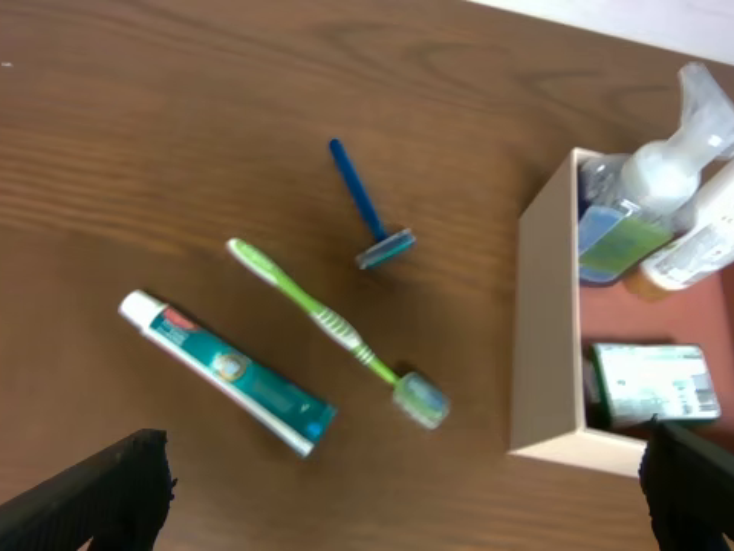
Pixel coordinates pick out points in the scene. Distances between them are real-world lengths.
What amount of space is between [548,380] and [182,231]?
26.3 cm

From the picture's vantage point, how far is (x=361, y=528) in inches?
11.43

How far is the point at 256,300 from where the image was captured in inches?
13.49

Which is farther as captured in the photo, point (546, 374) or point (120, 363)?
point (120, 363)

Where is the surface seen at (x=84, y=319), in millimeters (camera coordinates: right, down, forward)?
(-177, 28, 321)

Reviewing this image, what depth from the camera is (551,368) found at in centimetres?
28.3

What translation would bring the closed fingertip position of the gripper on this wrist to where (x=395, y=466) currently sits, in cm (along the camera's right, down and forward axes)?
(1.3, 8.5, 21.3)

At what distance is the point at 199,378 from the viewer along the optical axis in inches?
12.40

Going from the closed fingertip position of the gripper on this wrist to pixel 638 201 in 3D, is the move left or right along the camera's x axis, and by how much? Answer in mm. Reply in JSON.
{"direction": "right", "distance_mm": 159}

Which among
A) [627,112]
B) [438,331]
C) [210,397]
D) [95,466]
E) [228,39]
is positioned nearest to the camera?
[95,466]

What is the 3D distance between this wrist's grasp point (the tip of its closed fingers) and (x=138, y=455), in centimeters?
4.5

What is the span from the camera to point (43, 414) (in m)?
0.29

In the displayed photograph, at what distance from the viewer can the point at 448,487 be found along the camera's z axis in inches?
12.08

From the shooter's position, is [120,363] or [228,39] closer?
[120,363]

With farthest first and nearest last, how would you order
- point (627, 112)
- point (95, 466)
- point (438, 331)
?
point (627, 112) > point (438, 331) > point (95, 466)

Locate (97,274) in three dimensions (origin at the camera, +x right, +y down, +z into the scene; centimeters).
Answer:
(-17.6, 0.0, 33.5)

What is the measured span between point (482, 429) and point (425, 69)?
330mm

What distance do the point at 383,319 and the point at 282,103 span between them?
207 millimetres

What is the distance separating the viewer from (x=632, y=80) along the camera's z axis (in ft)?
1.68

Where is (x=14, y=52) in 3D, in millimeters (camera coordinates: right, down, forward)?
(-276, -174, 404)

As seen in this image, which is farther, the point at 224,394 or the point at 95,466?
the point at 224,394

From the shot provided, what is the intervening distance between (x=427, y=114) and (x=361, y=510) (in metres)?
0.33

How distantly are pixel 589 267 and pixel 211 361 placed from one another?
267 millimetres

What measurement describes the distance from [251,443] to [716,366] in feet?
1.16

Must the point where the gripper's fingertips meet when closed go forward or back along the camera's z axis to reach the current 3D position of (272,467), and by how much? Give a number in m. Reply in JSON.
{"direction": "forward", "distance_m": 0.204}

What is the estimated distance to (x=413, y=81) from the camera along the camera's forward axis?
18.06 inches

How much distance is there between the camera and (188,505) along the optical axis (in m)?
0.28
